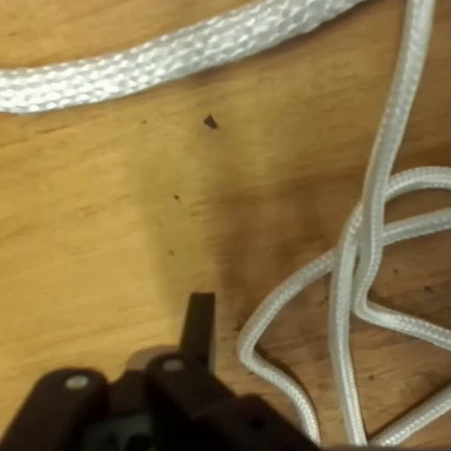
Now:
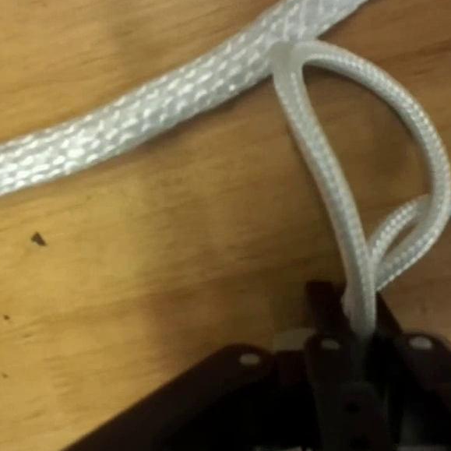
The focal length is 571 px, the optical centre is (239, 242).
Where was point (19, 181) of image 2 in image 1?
[204, 60]
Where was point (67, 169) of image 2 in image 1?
[250, 48]
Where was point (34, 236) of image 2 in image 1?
[207, 119]
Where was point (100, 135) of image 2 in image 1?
[284, 13]
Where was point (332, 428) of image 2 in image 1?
on the gripper
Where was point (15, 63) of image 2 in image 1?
out of view
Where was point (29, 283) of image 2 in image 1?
[198, 165]
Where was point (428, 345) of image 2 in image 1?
on the gripper
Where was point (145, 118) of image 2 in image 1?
out of view
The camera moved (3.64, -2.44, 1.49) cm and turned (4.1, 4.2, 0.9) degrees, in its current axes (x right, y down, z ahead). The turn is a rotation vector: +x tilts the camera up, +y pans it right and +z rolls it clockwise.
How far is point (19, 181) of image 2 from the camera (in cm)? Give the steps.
Match in image 1: (204, 60)
Lens distortion: small
With the camera's turn undone = (204, 60) rotated by (-4.1, -4.2, -0.9) degrees = (160, 104)
Disparity in x = 160 - 19 = 141 px
Pixels from centre = 160 - 239 = -79 px
Depth = (focal length * move right - pixels from centre * move ahead) / disparity = (571 * 3.64 - (-79) * 1.49) / 141 = (2078.44 - (-117.71)) / 141 = 2196.15 / 141 = 15.6 cm
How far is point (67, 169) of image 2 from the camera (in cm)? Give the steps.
Match in image 1: (250, 48)
Lens distortion: small
With the camera's turn undone = (250, 48) rotated by (-4.1, -4.2, -0.9) degrees = (206, 93)
Disparity in x = 206 - 67 = 139 px
Pixels from centre = 206 - 239 = -33 px
Depth = (focal length * move right - pixels from centre * move ahead) / disparity = (571 * 3.64 - (-33) * 1.49) / 139 = (2078.44 - (-49.17)) / 139 = 2127.61 / 139 = 15.3 cm
